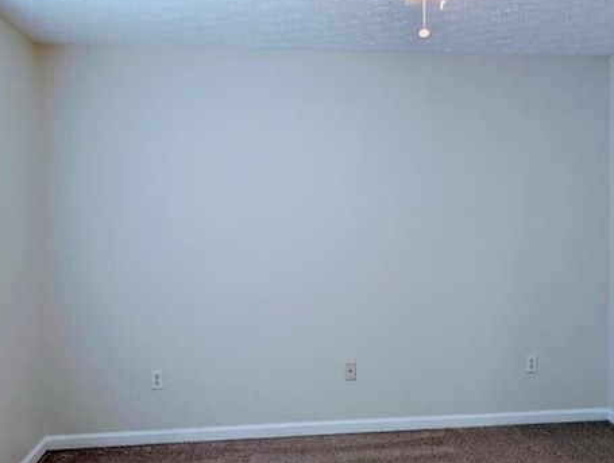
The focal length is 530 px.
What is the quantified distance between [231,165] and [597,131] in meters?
2.35

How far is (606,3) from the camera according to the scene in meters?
2.50

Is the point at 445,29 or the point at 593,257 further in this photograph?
the point at 593,257

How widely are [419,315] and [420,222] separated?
0.59 metres

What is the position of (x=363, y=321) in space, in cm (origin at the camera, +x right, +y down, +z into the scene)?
(36, 57, 331)

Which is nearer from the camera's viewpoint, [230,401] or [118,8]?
[118,8]

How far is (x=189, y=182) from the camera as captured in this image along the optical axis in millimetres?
3244

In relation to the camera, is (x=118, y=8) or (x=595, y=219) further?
(x=595, y=219)

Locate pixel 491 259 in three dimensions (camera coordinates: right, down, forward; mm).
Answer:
(1193, 183, 3359)

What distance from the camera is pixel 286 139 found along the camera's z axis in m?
3.27

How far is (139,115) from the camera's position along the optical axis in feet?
10.6

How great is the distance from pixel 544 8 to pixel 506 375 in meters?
2.18

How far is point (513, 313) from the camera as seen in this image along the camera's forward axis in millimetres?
3369

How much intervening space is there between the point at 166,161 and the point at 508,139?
6.99 ft

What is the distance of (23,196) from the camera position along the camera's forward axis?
9.80 feet

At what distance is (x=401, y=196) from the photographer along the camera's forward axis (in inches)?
131

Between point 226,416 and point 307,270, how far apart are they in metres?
1.03

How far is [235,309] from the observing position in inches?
129

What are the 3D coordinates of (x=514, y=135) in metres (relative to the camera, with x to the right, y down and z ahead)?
(1.33, -0.61, 3.35)

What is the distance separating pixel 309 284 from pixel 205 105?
125 cm

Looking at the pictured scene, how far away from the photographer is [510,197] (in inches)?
132
